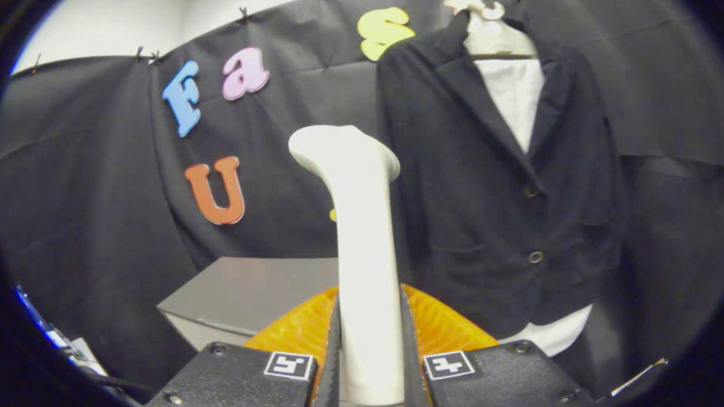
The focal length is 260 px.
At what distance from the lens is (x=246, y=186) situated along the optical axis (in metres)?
0.919

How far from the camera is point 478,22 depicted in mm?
297

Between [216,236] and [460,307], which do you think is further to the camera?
[216,236]

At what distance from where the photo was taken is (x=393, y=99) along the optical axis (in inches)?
14.25

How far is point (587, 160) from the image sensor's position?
0.286 metres

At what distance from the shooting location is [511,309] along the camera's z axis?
35.9 cm

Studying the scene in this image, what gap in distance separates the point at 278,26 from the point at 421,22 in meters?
0.552

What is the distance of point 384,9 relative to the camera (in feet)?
2.233

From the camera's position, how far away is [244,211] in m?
0.947

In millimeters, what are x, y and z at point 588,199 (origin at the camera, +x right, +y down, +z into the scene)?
(363, 3, 295)

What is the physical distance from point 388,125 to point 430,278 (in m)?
0.290

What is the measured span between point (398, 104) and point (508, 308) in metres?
0.432

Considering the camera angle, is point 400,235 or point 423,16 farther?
point 423,16

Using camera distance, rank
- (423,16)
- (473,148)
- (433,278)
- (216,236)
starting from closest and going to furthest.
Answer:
1. (473,148)
2. (433,278)
3. (423,16)
4. (216,236)

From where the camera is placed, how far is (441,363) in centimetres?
6.5

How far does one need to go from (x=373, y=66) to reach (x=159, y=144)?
3.260ft

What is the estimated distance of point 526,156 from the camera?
0.307 metres

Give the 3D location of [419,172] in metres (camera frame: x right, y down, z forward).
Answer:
(0.085, -0.052, 0.373)

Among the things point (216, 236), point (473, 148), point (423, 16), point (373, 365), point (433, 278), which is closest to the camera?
point (373, 365)

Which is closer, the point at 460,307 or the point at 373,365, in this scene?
the point at 373,365

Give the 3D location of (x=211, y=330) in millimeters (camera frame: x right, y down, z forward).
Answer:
(-289, 284, 370)

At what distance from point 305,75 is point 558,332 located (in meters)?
1.138

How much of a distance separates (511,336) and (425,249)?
298 millimetres
